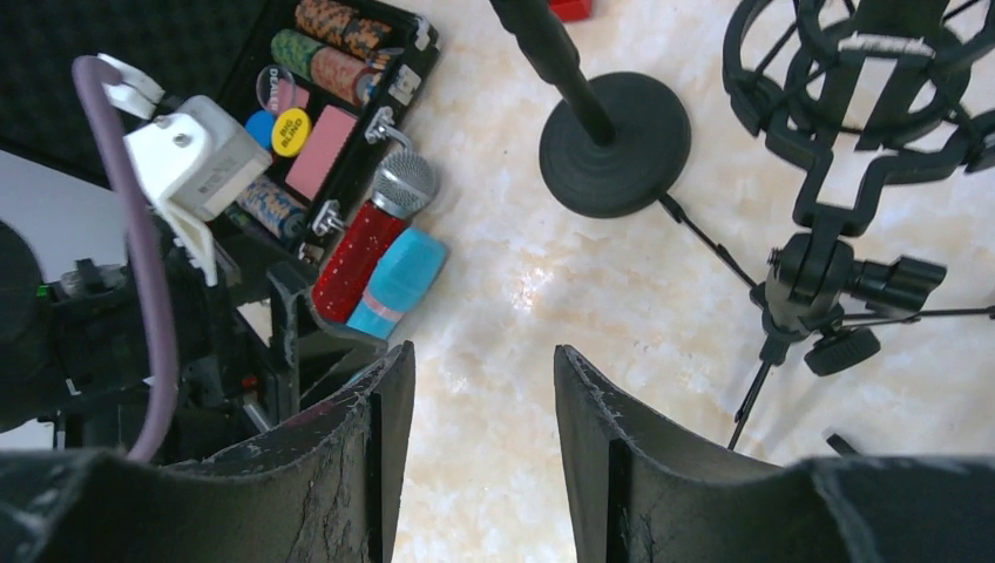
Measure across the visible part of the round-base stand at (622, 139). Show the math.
Actual span ≈ 10.7 cm
Edge pixels: (552, 191), (678, 100)
Apparent span = √((678 - 552)² + (191 - 100)²) = 155 px
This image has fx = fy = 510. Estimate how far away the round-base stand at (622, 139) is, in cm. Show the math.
Distance = focal length × actual span / apparent span = 510 × 10.7 / 155 = 35.2 cm
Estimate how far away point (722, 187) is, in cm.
33.6
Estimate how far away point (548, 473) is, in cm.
35.3
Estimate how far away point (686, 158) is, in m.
0.349
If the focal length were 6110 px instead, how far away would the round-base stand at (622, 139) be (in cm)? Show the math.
Distance = focal length × actual span / apparent span = 6110 × 10.7 / 155 = 421.8 cm
